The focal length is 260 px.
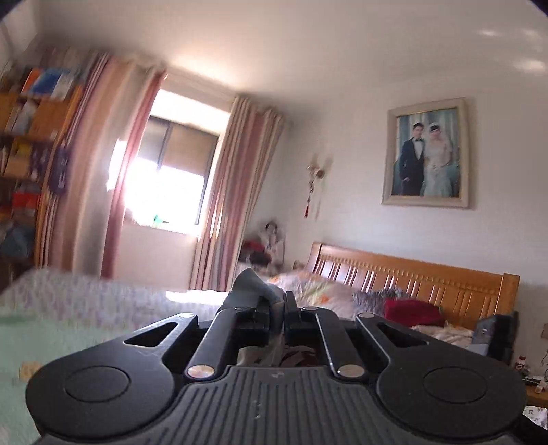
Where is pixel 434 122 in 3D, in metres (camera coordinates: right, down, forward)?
(1.261, -0.912, 1.612)

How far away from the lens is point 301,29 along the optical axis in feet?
4.90

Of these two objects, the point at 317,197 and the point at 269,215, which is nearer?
the point at 317,197

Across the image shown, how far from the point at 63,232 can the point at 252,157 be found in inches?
85.35

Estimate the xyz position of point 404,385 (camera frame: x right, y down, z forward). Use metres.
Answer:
(0.032, 0.037, 0.050)

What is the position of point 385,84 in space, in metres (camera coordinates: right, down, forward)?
(1.044, -1.457, 1.981)

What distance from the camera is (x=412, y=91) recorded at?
1780 mm

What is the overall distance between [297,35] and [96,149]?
2.02 meters

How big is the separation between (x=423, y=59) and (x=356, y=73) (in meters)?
0.67

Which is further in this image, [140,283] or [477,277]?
[140,283]

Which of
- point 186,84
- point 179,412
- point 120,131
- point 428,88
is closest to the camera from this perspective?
point 179,412

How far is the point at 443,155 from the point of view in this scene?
1560 mm

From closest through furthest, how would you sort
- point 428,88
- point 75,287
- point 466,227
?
point 75,287, point 466,227, point 428,88

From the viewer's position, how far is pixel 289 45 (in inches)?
67.70

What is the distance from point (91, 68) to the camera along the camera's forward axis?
165.3 cm

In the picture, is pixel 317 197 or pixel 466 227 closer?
pixel 466 227

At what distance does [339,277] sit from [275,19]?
6.994 ft

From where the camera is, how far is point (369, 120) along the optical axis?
2.18 meters

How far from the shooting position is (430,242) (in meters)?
1.59

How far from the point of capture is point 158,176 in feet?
9.55

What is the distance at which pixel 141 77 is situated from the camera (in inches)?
79.70

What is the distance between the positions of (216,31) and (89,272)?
240.6 centimetres

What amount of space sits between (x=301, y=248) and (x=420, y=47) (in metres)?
2.25
